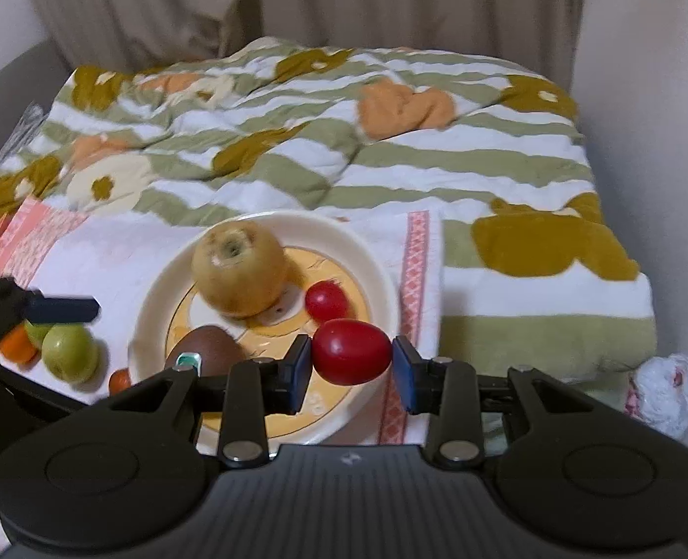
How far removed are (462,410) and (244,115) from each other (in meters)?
0.92

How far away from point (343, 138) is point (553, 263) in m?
0.47

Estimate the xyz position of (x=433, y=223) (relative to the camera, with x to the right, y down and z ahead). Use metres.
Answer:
(0.080, -0.050, 0.321)

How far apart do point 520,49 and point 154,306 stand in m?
1.35

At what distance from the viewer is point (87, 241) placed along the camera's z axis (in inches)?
14.82

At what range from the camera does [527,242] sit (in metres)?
0.41

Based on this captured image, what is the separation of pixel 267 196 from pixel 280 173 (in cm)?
5.5

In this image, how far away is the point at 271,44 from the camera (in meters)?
1.07

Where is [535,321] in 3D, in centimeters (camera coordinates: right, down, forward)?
(21.1, 4.8, 36.8)

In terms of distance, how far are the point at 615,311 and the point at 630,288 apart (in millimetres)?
37

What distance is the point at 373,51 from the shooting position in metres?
0.98

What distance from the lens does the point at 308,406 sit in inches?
9.20

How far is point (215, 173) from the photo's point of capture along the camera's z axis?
711mm

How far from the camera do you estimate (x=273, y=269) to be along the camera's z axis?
0.26 metres

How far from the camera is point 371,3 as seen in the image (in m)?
0.99

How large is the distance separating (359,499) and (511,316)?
38.1 cm

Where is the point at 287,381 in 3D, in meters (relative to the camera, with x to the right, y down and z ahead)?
(-0.016, 0.030, 0.103)

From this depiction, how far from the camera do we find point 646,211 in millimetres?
575

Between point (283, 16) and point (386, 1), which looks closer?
point (386, 1)

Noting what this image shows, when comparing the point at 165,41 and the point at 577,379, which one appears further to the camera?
the point at 165,41

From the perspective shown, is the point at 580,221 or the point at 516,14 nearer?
the point at 580,221

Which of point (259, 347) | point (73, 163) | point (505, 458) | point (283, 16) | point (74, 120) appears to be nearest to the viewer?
point (505, 458)

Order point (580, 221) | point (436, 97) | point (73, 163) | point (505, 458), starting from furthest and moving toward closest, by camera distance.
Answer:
point (73, 163), point (436, 97), point (580, 221), point (505, 458)
